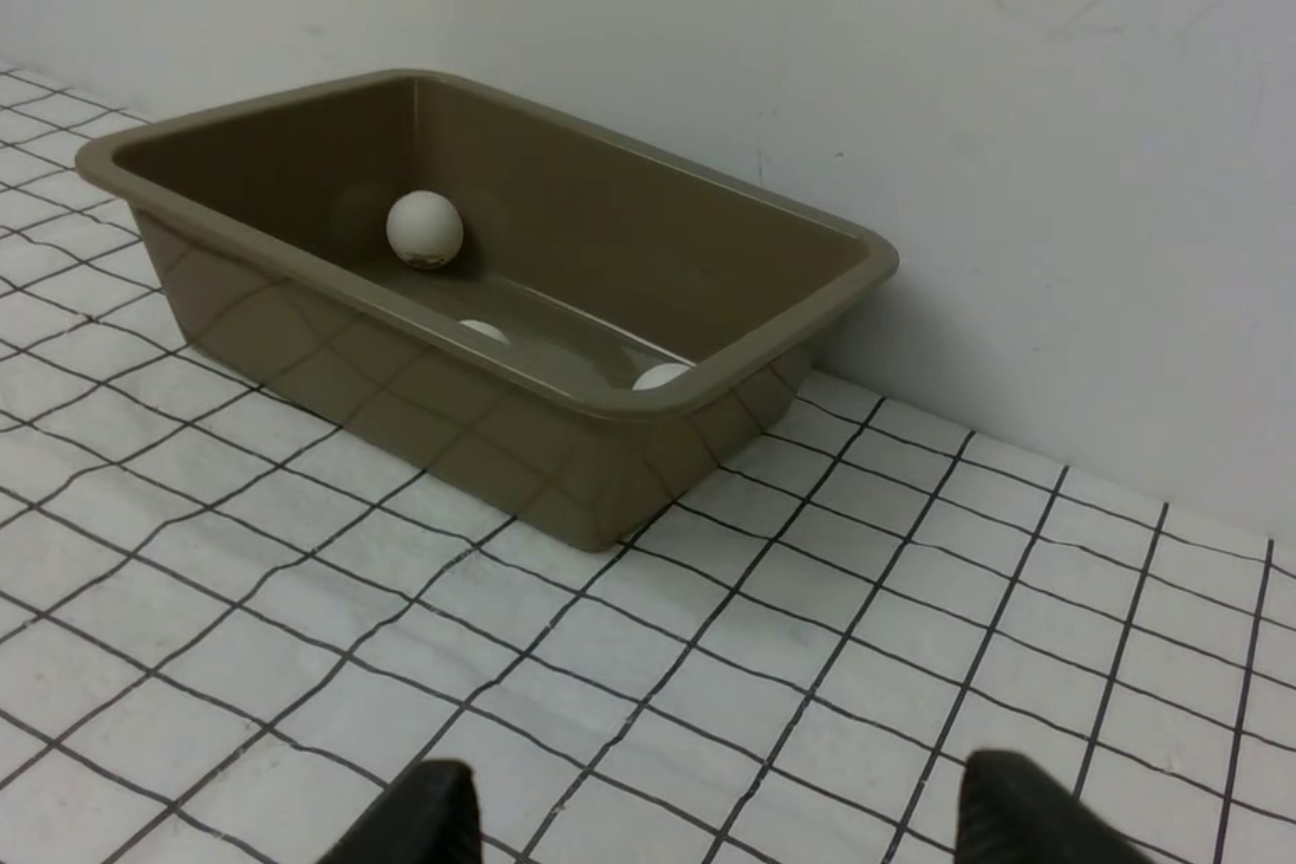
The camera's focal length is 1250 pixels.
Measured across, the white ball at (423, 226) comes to 40 mm.
